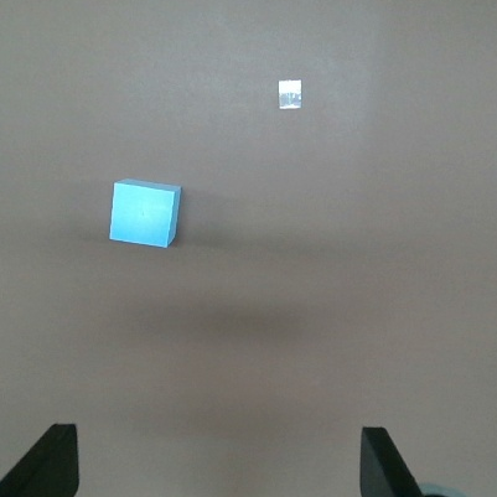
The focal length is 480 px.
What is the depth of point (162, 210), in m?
0.499
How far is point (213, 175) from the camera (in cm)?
54.7
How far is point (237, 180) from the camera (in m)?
0.549
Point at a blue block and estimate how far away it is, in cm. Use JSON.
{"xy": [144, 217], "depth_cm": 50.0}
